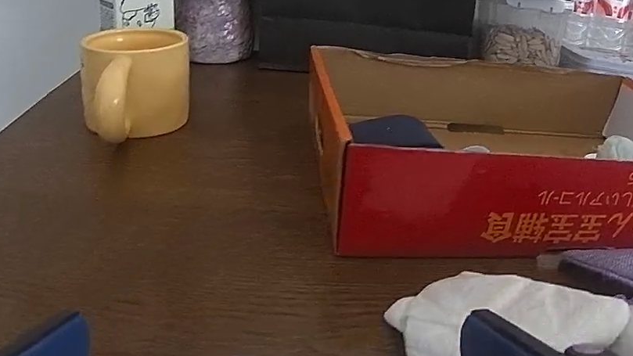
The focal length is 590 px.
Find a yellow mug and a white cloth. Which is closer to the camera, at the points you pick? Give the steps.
Yellow mug: at (133, 73), depth ≈ 45.4 cm
White cloth: at (563, 318), depth ≈ 22.0 cm
Compare the depths: 22.0 < 45.4
Closer to the camera: white cloth
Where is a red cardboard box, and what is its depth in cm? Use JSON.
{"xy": [529, 197], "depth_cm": 31.5}
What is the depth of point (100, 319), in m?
0.275
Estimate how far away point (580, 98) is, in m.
0.525
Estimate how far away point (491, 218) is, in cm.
32.2
